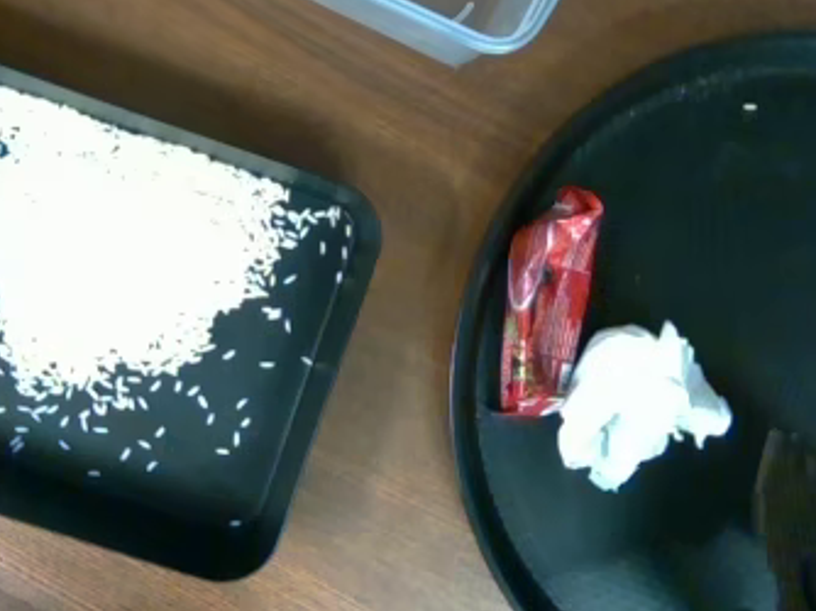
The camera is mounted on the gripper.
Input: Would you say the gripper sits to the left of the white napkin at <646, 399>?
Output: yes
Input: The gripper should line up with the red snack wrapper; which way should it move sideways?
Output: right
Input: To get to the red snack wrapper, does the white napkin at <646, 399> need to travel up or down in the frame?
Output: up
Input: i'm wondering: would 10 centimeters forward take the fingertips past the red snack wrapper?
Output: no
